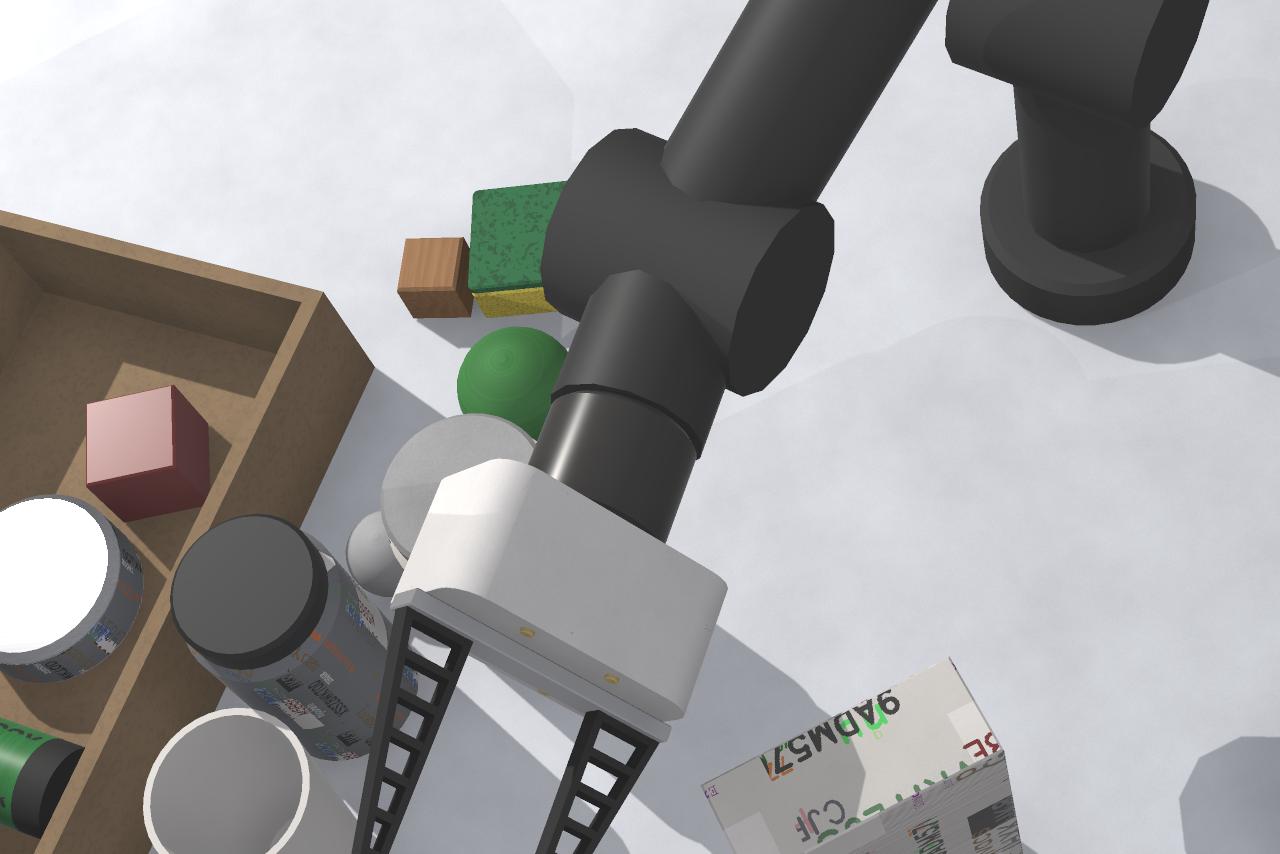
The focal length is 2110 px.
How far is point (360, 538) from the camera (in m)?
0.950
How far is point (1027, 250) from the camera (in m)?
0.948
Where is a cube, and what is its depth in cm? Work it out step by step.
Location: (147, 453)
Endpoints: (86, 466), (208, 441)
Size in the image = √((208 − 86)² + (466 − 441)²) = 125 px
Actual size ≈ 6.1 cm
Distance = focal length × actual size ÷ size in the image = 2110 × 6.1 ÷ 125 = 103.0 cm
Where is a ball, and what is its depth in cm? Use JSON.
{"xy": [511, 376], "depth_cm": 95.1}
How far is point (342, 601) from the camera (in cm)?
85.8
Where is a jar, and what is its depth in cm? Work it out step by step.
Location: (287, 631)
Endpoints: (239, 696), (346, 573)
Size in the image = √((346 − 239)² + (696 − 573)²) = 163 px
Actual size ≈ 6.6 cm
Distance = focal length × actual size ÷ size in the image = 2110 × 6.6 ÷ 163 = 85.4 cm
